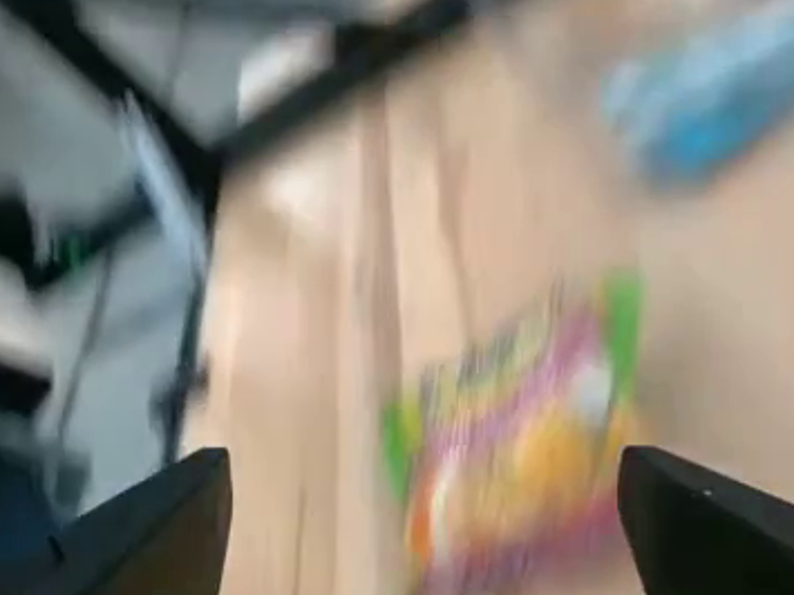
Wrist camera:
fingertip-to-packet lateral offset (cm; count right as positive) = +5.2
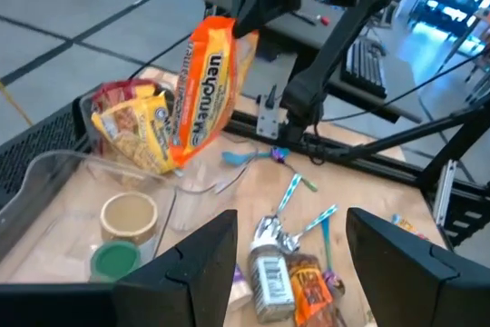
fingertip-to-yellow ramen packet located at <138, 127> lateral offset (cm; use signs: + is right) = -20.2
